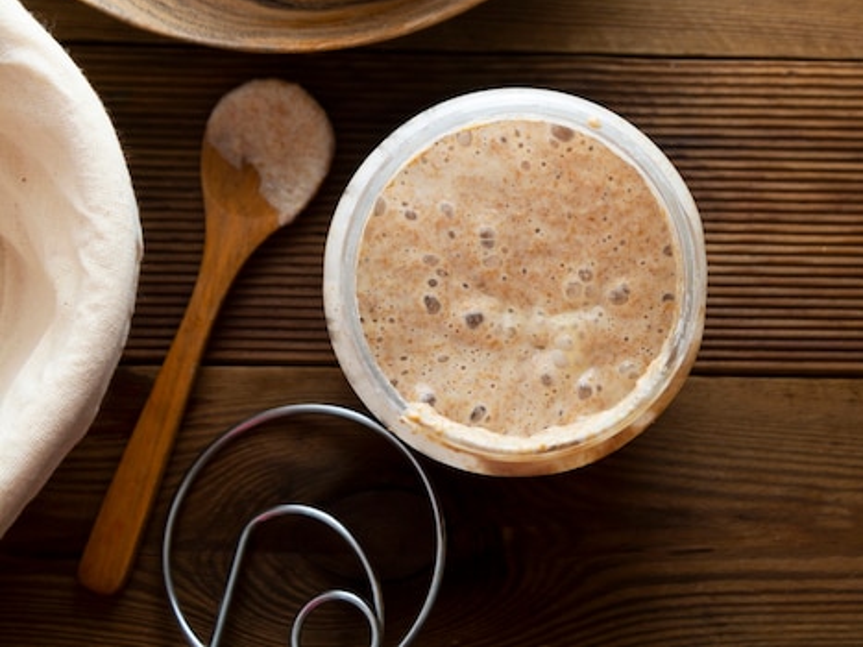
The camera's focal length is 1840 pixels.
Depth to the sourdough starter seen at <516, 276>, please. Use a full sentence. The z-distance from the camera to the sourdough starter seen at <516, 276> is 50.6 cm.
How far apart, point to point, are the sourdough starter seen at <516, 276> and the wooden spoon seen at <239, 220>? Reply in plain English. Straight-line distance, the sourdough starter seen at <516, 276> to the wooden spoon seen at <239, 220>: 9.0 cm.
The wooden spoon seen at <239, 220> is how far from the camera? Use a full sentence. From the lens, the wooden spoon seen at <239, 220> is about 53.8 cm away.
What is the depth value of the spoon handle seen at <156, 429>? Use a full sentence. In camera coordinates, the spoon handle seen at <156, 429> has a depth of 53.4 cm.
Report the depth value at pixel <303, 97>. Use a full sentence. From where the picture was taken, pixel <303, 97> is about 54.1 cm away.
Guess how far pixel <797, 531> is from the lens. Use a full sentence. Pixel <797, 531> has a depth from the camera of 55.0 cm.
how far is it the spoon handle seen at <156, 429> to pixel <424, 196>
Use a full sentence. The spoon handle seen at <156, 429> and pixel <424, 196> are 10.8 cm apart.
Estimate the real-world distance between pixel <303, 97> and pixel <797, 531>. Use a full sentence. The distance of pixel <303, 97> from pixel <797, 531> is about 19.5 cm.
